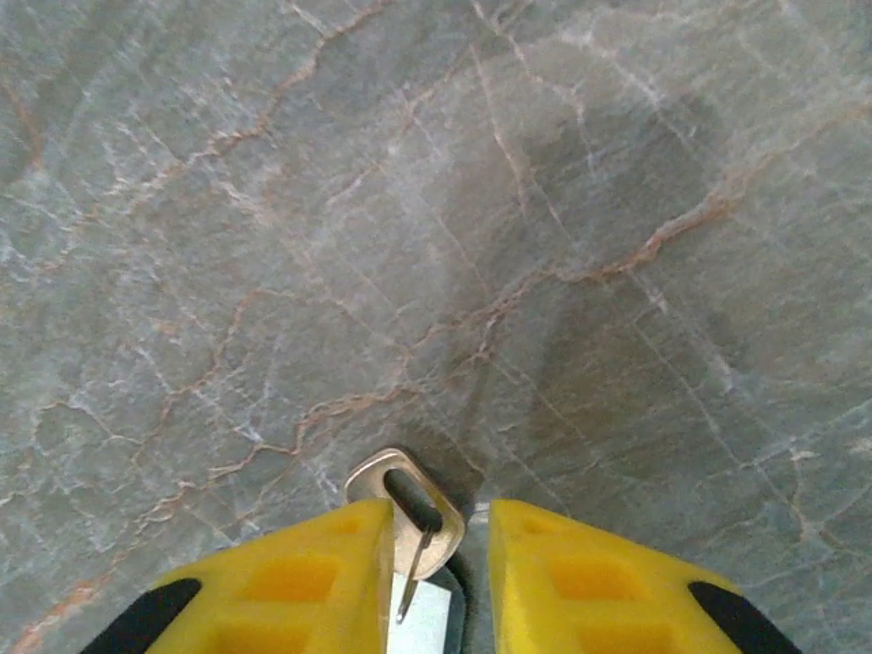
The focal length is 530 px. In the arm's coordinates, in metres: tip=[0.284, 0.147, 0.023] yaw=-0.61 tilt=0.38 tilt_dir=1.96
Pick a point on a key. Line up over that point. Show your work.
Key: pixel (406, 515)
Spot straight below the gripper: (454, 502)
Error right in the image ≈ -0.009 m
Error up in the image ≈ -0.004 m
Image right, in the arm's axes = (cos(yaw), sin(yaw)) = (cos(-0.61), sin(-0.61)) = (0.820, -0.573)
Image up, in the arm's axes = (-sin(yaw), cos(yaw)) = (0.573, 0.820)
Move = error right * image right + error up * image up = -0.009 * (0.820, -0.573) + (-0.004) * (0.573, 0.820) = (-0.010, 0.002) m
Target = tip + move = (0.284, 0.147) + (-0.010, 0.002) = (0.274, 0.149) m
Distance to move = sqrt((-0.010)^2 + 0.002^2) = 0.010 m
Lined up before moving (within 0.02 m)? 0.010 < 0.02, so yes
